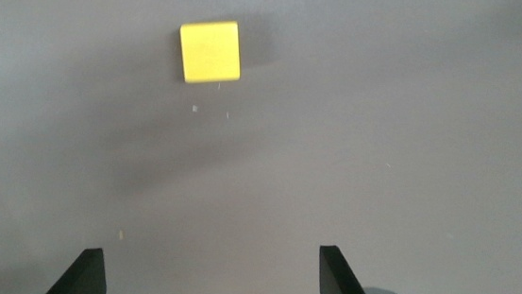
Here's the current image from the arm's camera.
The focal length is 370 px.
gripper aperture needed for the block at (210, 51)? Close to 55 millimeters.
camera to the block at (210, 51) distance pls I'd say 331 millimeters.
